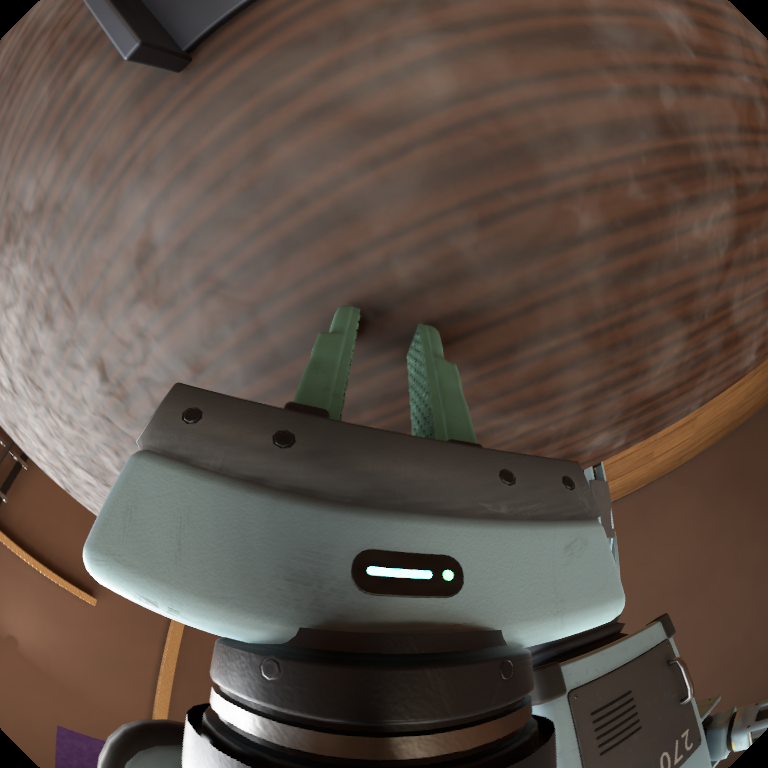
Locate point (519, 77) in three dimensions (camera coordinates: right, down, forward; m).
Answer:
(0.054, -0.123, 0.072)

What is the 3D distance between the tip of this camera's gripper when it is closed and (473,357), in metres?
0.049

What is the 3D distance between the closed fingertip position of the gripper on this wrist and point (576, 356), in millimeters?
111

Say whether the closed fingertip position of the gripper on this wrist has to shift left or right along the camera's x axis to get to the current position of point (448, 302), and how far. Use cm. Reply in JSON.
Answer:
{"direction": "right", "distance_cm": 3.0}

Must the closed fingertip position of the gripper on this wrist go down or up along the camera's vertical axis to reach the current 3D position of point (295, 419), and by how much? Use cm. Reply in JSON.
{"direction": "down", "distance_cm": 3.3}

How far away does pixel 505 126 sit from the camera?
88mm

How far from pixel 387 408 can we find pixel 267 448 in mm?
128

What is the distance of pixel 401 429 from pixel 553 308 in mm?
114

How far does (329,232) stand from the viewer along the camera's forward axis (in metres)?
0.120

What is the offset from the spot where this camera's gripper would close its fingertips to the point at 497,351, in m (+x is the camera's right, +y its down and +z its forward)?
(0.059, 0.008, 0.005)

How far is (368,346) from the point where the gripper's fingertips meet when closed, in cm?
1.2

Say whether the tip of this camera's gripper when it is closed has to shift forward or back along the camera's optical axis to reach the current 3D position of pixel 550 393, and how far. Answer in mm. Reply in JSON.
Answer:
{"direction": "forward", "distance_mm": 22}

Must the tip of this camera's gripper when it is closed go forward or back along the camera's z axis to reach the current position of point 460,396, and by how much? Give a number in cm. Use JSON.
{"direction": "back", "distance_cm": 4.2}

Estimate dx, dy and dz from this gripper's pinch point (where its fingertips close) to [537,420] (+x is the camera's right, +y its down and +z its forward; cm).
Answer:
(10.1, 4.9, 3.7)

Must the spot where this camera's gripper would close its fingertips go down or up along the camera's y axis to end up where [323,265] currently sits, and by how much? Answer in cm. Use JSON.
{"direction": "up", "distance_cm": 2.8}

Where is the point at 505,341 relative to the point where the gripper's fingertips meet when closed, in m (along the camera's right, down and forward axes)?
(0.063, 0.003, 0.001)

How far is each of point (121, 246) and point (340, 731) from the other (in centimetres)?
20.3

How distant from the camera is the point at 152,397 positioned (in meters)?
0.182

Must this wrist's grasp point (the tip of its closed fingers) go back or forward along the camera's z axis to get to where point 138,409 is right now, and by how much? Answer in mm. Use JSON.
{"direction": "forward", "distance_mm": 40}

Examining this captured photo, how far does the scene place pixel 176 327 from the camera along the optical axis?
148mm
